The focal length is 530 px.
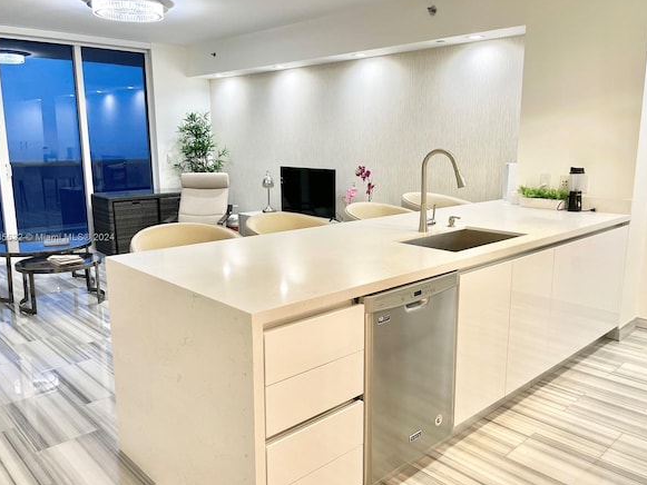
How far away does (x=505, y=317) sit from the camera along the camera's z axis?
2.38 m

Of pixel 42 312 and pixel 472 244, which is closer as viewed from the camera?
pixel 472 244

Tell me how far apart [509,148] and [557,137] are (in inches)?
30.5

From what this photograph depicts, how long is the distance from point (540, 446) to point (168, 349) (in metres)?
1.64

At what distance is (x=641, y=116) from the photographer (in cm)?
319

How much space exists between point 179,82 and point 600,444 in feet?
21.1

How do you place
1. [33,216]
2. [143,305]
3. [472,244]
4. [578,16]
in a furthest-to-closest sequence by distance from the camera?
1. [33,216]
2. [578,16]
3. [472,244]
4. [143,305]

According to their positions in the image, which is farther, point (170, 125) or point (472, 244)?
point (170, 125)

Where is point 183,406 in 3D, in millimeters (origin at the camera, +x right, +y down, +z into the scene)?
(-470, 550, 1788)

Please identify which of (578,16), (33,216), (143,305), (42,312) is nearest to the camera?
(143,305)

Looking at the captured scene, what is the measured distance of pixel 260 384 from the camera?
1.46m

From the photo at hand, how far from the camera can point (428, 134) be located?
193 inches

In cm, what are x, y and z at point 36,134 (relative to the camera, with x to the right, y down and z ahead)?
(-336, -127, 622)

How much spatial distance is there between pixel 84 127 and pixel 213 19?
2.30 m

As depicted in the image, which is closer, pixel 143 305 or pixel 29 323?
pixel 143 305

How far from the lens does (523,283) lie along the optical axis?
2.47 metres

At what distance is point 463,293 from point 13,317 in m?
3.51

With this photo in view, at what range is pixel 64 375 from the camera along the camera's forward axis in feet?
9.93

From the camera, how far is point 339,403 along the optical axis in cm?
169

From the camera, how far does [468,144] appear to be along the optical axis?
461 cm

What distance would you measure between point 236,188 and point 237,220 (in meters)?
0.88

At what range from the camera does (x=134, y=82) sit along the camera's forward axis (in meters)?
6.94

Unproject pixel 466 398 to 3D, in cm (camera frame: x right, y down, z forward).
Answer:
(60, 66, 223)
